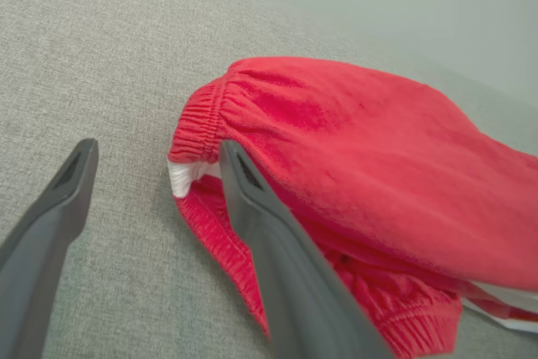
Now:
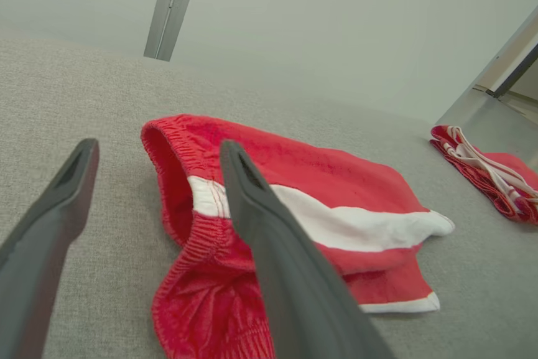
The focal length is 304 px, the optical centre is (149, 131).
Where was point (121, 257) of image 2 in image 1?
hidden
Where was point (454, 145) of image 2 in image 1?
out of view
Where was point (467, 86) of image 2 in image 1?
out of view
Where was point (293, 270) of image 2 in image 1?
on the gripper
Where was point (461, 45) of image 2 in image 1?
out of view
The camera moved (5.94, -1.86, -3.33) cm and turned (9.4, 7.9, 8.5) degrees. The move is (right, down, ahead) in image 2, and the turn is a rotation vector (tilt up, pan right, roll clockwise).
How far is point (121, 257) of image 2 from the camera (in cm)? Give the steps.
In image 1: hidden, so can't triangulate
Estimated depth ~ 19.2 cm
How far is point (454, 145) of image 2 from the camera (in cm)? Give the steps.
In image 1: out of view, so can't triangulate
Estimated depth ~ 44.6 cm
